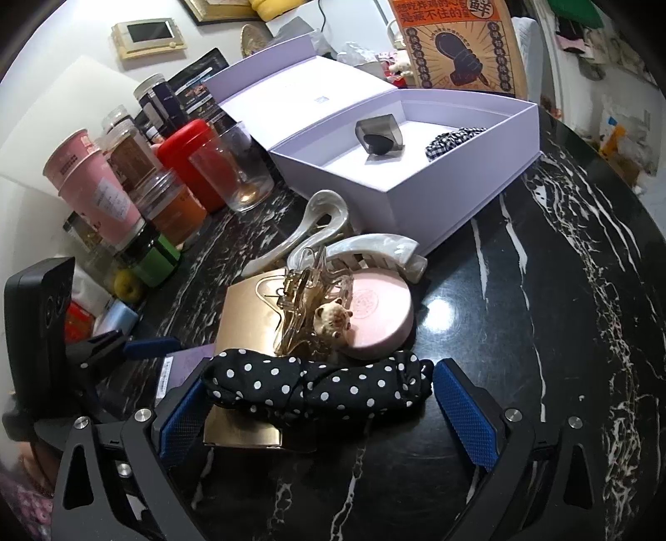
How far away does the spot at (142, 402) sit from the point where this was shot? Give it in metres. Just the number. 0.183
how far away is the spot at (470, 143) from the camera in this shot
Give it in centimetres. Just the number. 12.8
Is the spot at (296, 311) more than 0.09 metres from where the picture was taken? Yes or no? Yes
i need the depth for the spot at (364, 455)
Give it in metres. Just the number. 0.102
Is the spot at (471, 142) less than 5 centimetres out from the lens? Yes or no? No
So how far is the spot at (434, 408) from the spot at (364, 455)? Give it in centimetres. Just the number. 4.0
